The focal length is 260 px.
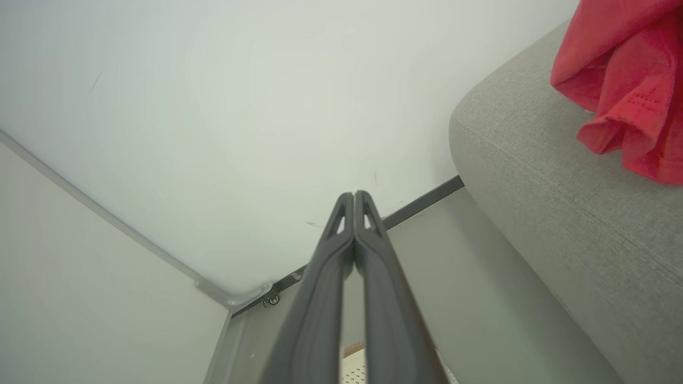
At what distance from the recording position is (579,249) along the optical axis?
0.25 m

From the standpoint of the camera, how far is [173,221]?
90.8cm

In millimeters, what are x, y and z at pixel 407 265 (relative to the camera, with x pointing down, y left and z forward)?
(156, -193, 774)

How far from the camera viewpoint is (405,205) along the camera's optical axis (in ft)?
2.91

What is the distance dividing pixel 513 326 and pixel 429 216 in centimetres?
40.2

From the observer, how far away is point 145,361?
0.75m

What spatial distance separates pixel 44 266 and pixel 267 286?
0.66 metres

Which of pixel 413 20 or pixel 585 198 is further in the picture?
pixel 413 20

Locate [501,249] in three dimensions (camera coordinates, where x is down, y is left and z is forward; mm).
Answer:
(89, -383, 628)

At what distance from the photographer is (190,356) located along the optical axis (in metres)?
0.87

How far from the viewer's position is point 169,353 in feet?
2.70

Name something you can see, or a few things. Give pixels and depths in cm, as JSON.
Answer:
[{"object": "seat", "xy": [561, 202], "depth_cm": 26.2}]

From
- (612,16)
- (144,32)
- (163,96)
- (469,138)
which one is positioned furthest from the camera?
(163,96)

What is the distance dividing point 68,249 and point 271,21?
857 mm

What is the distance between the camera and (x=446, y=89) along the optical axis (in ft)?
2.20

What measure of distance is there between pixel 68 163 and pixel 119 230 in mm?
256

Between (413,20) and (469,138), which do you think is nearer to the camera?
(469,138)

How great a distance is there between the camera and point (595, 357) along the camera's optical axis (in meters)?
0.41
